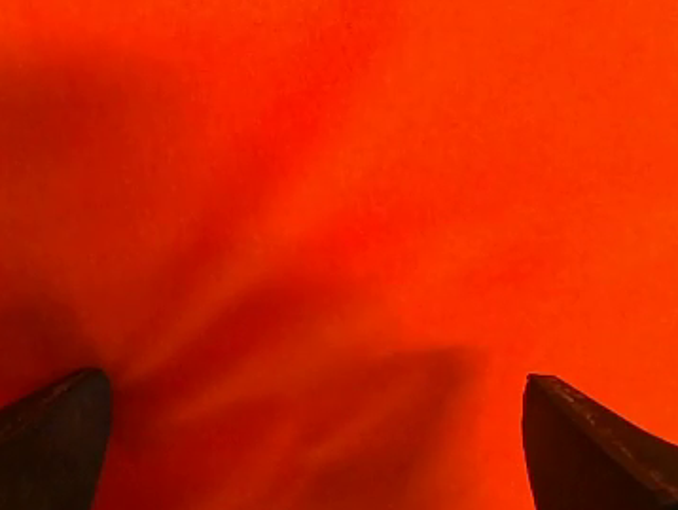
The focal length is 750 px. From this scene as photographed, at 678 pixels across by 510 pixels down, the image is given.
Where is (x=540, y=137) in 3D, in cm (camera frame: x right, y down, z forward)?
(4.3, -2.5, 16.1)

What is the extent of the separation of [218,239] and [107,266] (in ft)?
0.072

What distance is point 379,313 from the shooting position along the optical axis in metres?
0.161

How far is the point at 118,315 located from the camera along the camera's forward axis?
5.74 inches

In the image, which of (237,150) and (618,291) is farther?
(618,291)

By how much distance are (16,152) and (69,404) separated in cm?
4.6

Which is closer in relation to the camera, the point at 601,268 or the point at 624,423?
the point at 624,423

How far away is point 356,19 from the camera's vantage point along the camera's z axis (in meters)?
0.143

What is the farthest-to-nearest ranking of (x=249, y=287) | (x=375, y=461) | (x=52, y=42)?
1. (x=375, y=461)
2. (x=249, y=287)
3. (x=52, y=42)

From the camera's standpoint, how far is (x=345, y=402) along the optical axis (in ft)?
0.542

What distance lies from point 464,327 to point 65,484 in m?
0.090

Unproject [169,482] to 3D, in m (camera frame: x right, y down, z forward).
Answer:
(-0.037, 0.049, 0.158)

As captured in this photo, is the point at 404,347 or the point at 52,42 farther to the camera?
the point at 404,347

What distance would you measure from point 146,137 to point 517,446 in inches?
4.54

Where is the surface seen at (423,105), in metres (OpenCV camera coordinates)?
(0.017, -0.030, 0.151)

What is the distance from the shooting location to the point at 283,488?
0.167 metres

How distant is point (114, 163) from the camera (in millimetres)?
138

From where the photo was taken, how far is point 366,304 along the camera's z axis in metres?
0.160

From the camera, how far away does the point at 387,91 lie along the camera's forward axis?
0.488ft

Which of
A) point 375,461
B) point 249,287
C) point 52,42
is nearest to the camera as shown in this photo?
point 52,42

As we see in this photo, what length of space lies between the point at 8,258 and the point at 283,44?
6.5 centimetres

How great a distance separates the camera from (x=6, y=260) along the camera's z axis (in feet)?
0.451

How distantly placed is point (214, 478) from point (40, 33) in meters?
0.096
